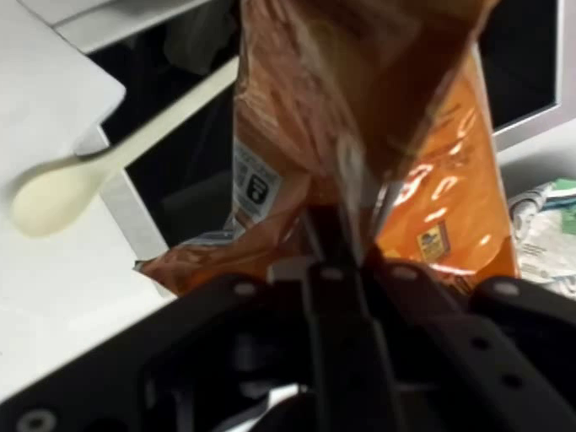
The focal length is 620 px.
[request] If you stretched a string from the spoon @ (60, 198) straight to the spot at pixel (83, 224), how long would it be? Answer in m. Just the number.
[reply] 0.026
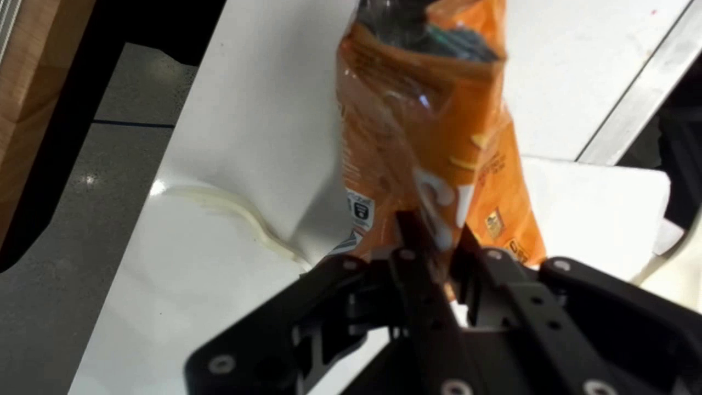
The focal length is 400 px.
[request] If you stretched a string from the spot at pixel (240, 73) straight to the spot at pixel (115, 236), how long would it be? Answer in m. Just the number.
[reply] 1.320
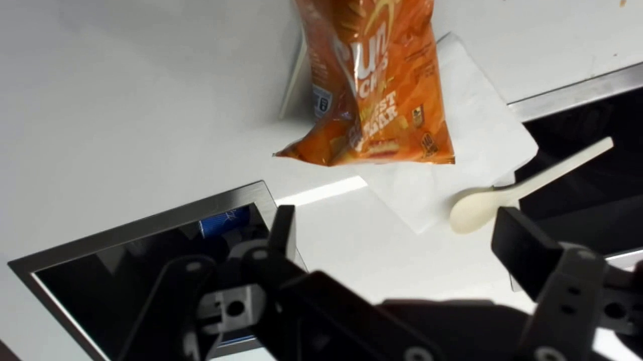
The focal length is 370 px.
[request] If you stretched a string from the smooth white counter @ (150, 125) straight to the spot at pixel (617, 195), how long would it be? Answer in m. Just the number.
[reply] 0.393
